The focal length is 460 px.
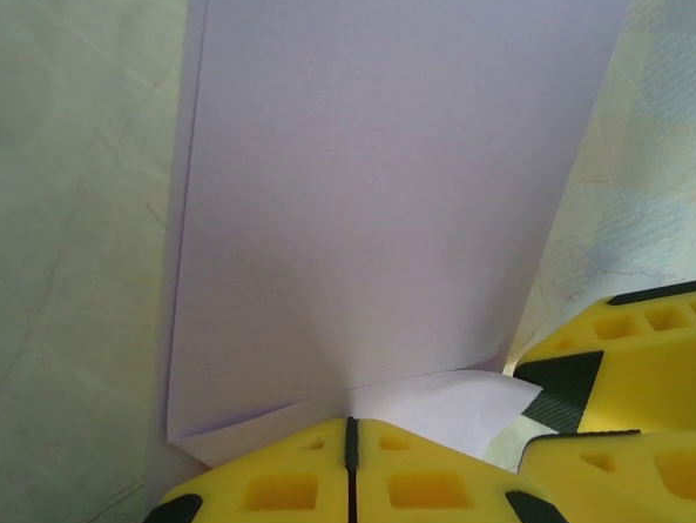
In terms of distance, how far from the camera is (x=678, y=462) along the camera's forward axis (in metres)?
0.083

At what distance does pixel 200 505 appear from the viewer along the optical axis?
2.37 inches

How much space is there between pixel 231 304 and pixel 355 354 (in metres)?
0.031

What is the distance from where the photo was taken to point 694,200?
22.9 cm

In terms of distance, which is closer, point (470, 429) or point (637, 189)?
point (470, 429)

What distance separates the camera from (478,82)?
8.5cm

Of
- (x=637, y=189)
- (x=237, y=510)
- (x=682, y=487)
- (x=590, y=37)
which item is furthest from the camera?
(x=637, y=189)

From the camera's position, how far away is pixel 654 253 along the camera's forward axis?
21.1 centimetres

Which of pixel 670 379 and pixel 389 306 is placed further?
pixel 670 379

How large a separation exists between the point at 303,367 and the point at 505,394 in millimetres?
68

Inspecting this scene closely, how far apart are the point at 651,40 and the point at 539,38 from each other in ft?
0.206

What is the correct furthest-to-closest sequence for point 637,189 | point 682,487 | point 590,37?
point 637,189 → point 590,37 → point 682,487

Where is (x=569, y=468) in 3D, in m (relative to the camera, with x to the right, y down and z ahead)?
(0.042, 0.040, 0.087)

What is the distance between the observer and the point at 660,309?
12.2cm

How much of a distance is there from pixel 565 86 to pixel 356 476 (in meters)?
0.095

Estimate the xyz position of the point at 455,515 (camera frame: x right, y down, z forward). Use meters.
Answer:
(0.014, 0.032, 0.058)

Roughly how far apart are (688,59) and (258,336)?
0.565ft

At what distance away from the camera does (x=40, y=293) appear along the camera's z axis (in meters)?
0.048

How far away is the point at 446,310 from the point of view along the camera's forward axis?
0.103 meters

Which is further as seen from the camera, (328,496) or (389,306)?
(389,306)

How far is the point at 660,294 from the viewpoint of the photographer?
0.417 feet

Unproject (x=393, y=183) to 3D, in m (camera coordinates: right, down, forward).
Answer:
(0.008, -0.013, 0.078)

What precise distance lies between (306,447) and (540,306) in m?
0.092
